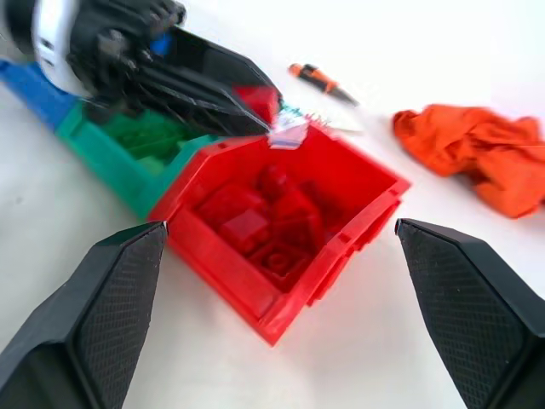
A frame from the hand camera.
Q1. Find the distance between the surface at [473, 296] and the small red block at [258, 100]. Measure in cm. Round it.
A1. They're about 14 cm apart.

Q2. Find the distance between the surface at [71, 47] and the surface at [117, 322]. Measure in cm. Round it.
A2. They're about 14 cm apart.

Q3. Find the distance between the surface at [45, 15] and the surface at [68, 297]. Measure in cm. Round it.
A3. They're about 14 cm apart.

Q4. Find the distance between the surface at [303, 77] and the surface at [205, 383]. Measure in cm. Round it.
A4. They're about 57 cm apart.

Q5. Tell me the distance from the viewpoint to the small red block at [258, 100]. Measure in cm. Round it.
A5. Its depth is about 17 cm.

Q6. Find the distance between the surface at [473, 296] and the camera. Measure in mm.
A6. I'd say 68 mm.

